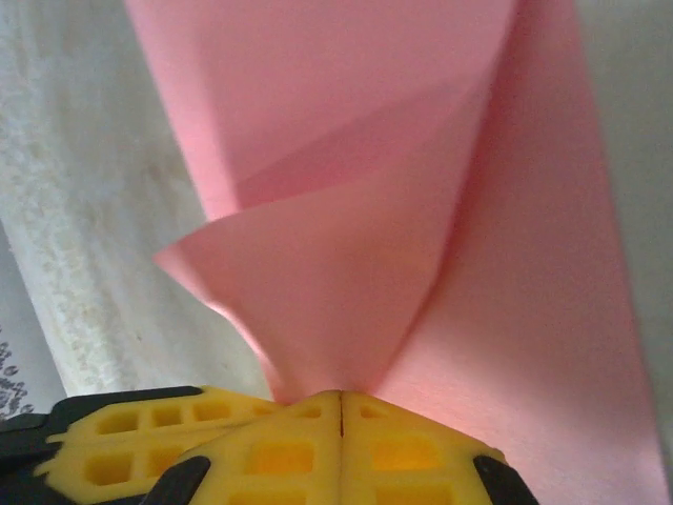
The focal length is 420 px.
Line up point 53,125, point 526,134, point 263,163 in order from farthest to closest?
point 53,125, point 263,163, point 526,134

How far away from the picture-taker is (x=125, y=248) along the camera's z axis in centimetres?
19.2

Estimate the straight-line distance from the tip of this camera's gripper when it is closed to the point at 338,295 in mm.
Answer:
27

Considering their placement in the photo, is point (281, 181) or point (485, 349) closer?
point (485, 349)

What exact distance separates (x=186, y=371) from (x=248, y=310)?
0.088 meters

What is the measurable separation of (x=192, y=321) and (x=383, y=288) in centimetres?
10.3

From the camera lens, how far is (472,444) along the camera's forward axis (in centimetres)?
6.7

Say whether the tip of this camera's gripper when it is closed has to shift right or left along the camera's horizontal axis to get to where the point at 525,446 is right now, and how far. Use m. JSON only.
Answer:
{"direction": "right", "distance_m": 0.033}

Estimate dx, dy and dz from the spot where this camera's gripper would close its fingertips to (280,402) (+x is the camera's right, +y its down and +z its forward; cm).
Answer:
(-1.7, 0.7, 2.7)

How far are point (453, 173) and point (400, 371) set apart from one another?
4.5 cm

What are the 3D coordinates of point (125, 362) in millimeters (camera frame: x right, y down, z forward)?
(-134, 67, 260)

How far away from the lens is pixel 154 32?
11.6cm

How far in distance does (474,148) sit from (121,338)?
0.814 feet

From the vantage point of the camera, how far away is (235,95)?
0.323ft

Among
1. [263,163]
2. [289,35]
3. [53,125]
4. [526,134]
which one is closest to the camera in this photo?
[526,134]

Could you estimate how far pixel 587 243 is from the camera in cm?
5.6

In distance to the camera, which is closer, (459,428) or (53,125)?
(459,428)

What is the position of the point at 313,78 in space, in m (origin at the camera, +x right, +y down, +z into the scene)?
(-0.004, -0.035, 0.080)

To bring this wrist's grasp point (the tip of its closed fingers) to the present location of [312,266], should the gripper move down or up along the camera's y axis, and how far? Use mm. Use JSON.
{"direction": "up", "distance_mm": 33}

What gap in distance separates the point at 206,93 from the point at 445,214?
7.2cm

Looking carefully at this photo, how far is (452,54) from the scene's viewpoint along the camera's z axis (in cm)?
6.1

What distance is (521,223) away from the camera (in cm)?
6.2

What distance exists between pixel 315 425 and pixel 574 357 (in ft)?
0.144

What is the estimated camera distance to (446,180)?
68mm

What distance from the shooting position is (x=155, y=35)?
4.58 inches

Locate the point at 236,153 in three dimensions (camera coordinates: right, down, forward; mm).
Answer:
(-26, -27, 106)
